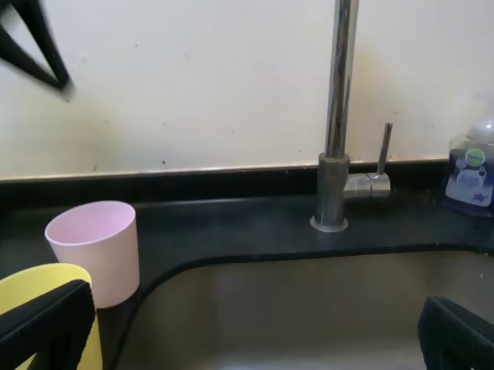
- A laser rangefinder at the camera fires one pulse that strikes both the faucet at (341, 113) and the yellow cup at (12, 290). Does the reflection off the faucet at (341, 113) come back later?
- Yes.
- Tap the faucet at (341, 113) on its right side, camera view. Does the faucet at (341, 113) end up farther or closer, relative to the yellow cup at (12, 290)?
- Closer.
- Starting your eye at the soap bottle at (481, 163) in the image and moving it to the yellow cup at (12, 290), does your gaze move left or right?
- Left.
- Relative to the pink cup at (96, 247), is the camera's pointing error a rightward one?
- Yes.
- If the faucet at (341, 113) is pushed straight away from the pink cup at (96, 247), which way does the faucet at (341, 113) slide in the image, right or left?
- Right.
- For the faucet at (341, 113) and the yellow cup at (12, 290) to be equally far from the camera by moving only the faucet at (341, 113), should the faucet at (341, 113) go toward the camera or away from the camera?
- Toward the camera.
